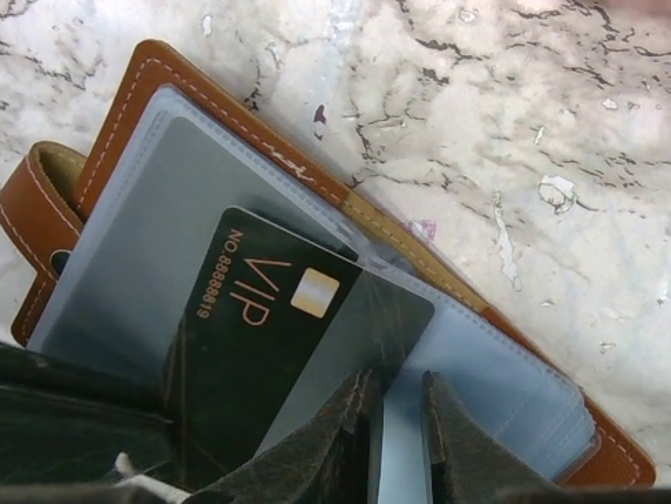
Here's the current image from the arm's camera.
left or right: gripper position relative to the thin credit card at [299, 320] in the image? Right.
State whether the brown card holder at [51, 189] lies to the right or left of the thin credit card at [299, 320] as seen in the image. Left.
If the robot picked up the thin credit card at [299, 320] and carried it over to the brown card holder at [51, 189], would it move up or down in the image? Up.
